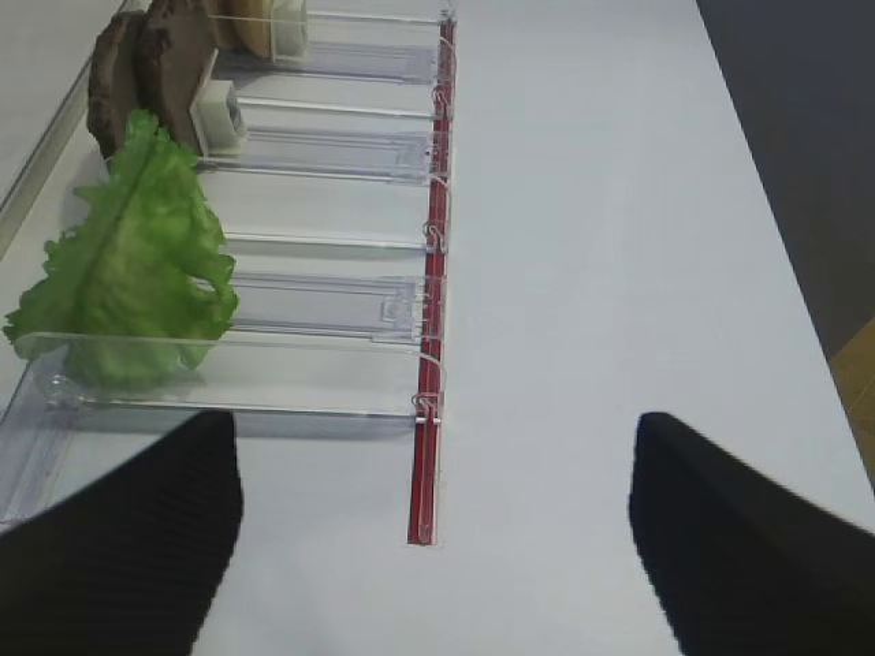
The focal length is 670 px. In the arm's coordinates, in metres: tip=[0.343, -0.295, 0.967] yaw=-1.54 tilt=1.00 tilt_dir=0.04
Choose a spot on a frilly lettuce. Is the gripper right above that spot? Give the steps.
Frilly lettuce: pixel (130, 261)
Spot straight below the gripper: (441, 627)
Error right in the image ≈ -0.132 m
Error up in the image ≈ 0.132 m
Image right, in the arm's axes = (cos(yaw), sin(yaw)) = (cos(-1.54), sin(-1.54)) = (0.031, -1.000)
Image up, in the arm's axes = (-sin(yaw), cos(yaw)) = (1.000, 0.031)
Move = error right * image right + error up * image up = -0.132 * (0.031, -1.000) + 0.132 * (1.000, 0.031) = (0.128, 0.136) m
New position = tip + move = (0.343, -0.295) + (0.128, 0.136) = (0.471, -0.159) m
Distance to move = sqrt(0.128^2 + 0.136^2) = 0.187 m
Lined up (within 0.02 m)? 0.187 >= 0.02, so no
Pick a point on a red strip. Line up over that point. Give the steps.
Red strip: pixel (431, 412)
Spot straight below the gripper: (441, 627)
Error right in the image ≈ -0.004 m
Error up in the image ≈ 0.093 m
Image right, in the arm's axes = (cos(yaw), sin(yaw)) = (cos(-1.54), sin(-1.54)) = (0.031, -1.000)
Image up, in the arm's axes = (-sin(yaw), cos(yaw)) = (1.000, 0.031)
Move = error right * image right + error up * image up = -0.004 * (0.031, -1.000) + 0.093 * (1.000, 0.031) = (0.093, 0.007) m
New position = tip + move = (0.343, -0.295) + (0.093, 0.007) = (0.436, -0.288) m
Distance to move = sqrt(0.093^2 + 0.007^2) = 0.093 m
Lined up before the move (within 0.02 m)? 0.093 >= 0.02, so no
